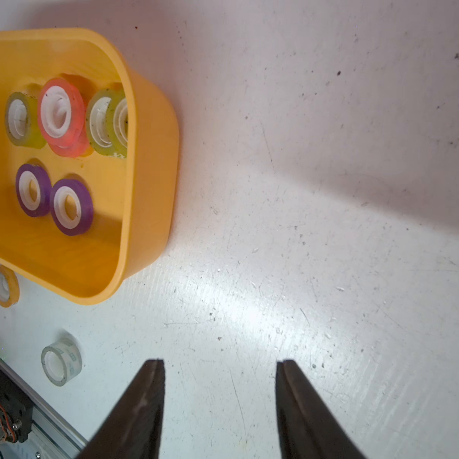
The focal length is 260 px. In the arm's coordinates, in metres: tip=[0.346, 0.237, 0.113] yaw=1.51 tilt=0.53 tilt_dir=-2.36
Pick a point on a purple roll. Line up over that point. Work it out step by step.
Purple roll: at (72, 225)
Spot straight below the gripper: (285, 288)
Gap right in the image: about -0.211 m
Gap up in the image: about 0.033 m
Image right, in the arm's axes = (cos(yaw), sin(yaw)) = (cos(1.51), sin(1.51)) = (0.061, 0.998)
Image up, in the arm's axes = (-sin(yaw), cos(yaw)) = (-0.998, 0.061)
Move = gap right * image right + gap up * image up = -0.211 * (0.061, 0.998) + 0.033 * (-0.998, 0.061) = (-0.046, -0.209) m
Goal = tip + move = (0.346, 0.237) + (-0.046, -0.209) = (0.300, 0.028) m
Distance to move = sqrt((-0.046)^2 + (-0.209)^2) = 0.214 m
Lined up already (within 0.02 m)? 0.214 >= 0.02, so no
